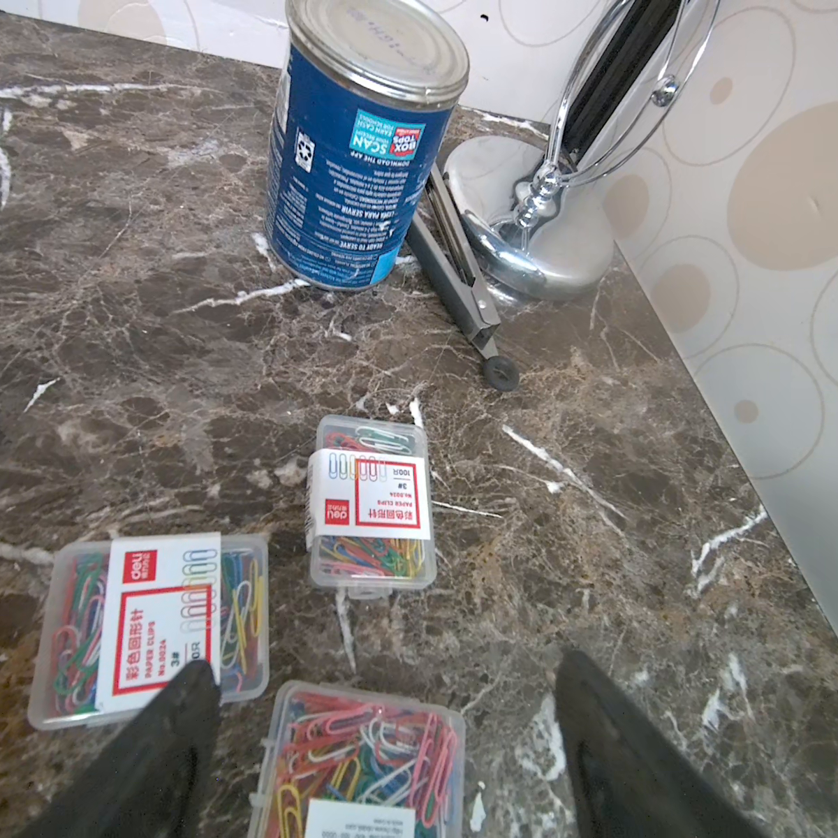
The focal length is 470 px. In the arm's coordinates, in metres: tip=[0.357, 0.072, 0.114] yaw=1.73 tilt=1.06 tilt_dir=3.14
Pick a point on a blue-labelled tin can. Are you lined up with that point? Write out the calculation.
Blue-labelled tin can: pixel (372, 82)
Where the gripper would land if lowered straight down: (321, 706)
Error right in the picture ≈ -0.013 m, after correcting for the viewing angle (in raw pixels, the point is right of the landing spot)
Error up in the picture ≈ 0.199 m
Picture right, in the arm's axes = (cos(yaw), sin(yaw)) = (cos(1.73), sin(1.73)) = (-0.159, 0.987)
Picture up, in the arm's axes = (-sin(yaw), cos(yaw)) = (-0.987, -0.159)
Move = error right × picture right + error up × picture up = -0.013 × (-0.159, 0.987) + 0.199 × (-0.987, -0.159) = (-0.194, -0.044) m
Goal = tip + move = (0.357, 0.072) + (-0.194, -0.044) = (0.163, 0.028) m
Length of the move = √((-0.194)² + (-0.044)²) = 0.199 m
Lined up (within 0.02 m)? 0.199 ≥ 0.02, so no
